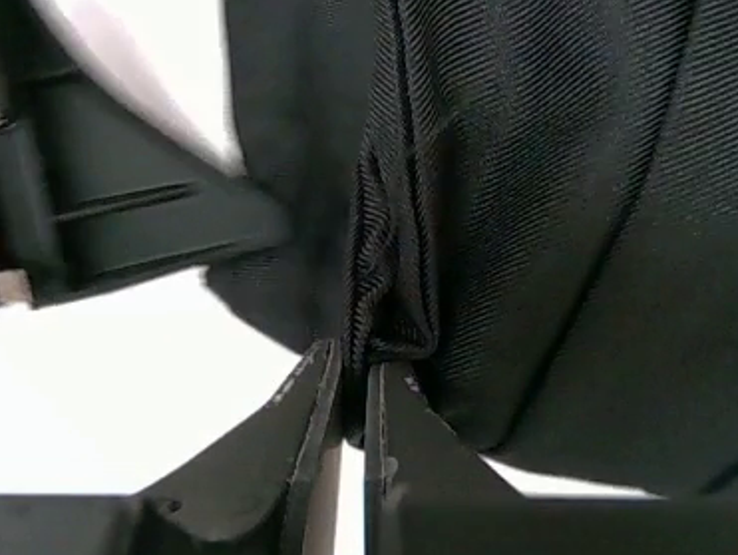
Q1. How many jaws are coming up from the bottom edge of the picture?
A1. There are two jaws coming up from the bottom edge.

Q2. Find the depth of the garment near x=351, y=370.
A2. 5.6 in

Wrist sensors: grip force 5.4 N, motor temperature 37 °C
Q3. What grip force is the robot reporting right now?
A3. The reported grip force is 5.4 N.

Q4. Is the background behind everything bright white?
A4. Yes, it is bright white.

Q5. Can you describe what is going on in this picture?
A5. A dark gripper at the bottom of the view is pinching a fold of black, ribbed-looking fabric. Another dark, angular gripper-like part reaches in from the left against the fabric. The background is very bright white.

